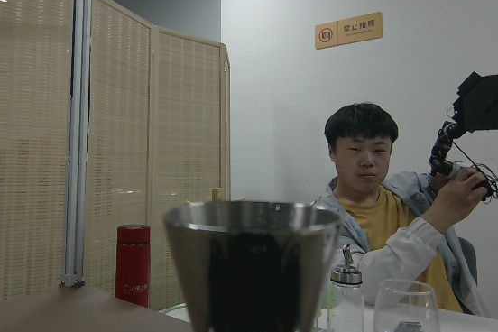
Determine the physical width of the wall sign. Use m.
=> Approximately 0.15m.
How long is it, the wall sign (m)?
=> Approximately 0.39m.
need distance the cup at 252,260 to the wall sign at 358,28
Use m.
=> Approximately 2.45m.
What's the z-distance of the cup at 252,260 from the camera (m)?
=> Approximately 0.23m.
